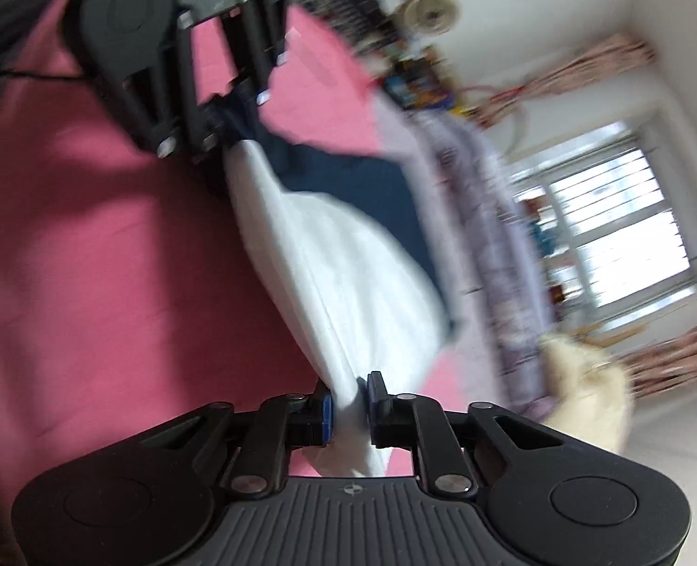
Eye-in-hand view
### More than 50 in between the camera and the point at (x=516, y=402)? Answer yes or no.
No.

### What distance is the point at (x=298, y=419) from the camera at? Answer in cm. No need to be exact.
9 cm.

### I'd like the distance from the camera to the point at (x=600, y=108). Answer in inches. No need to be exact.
77 in.

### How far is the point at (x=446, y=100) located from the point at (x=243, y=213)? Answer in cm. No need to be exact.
229 cm.

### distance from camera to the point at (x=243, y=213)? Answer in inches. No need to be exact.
6 in.

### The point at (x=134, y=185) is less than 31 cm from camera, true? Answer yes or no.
Yes.

